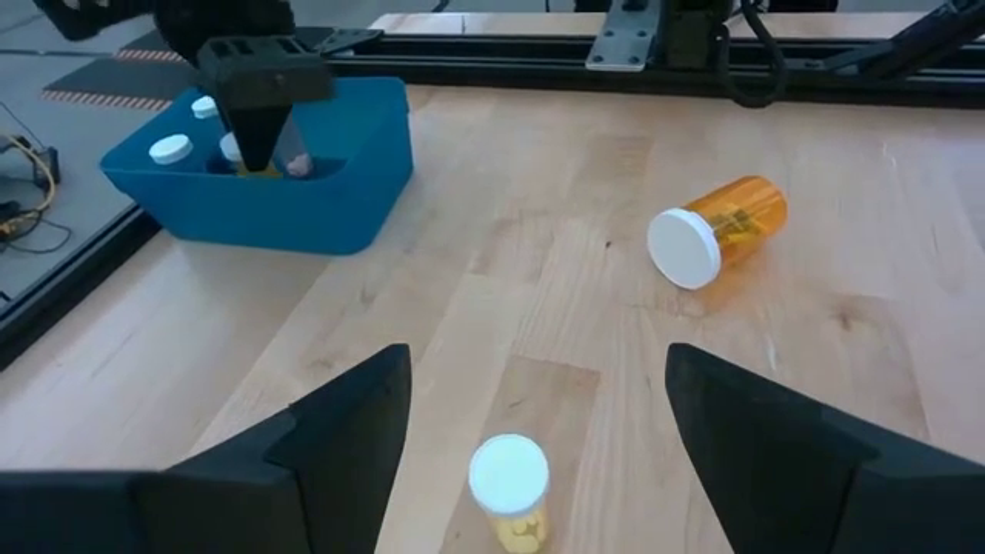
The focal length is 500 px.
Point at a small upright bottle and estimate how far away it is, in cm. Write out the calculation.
Pixel: (508, 491)
Endpoints: (471, 493), (547, 493)
Size in the image = 547 - 471 = 76 px
True size ~ 2.4 cm
Distance = focal length * true size / size in the image = 500 * 2.4 / 76 = 15.8 cm
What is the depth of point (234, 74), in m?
0.223
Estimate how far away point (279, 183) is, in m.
0.291
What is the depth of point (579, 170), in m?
0.366
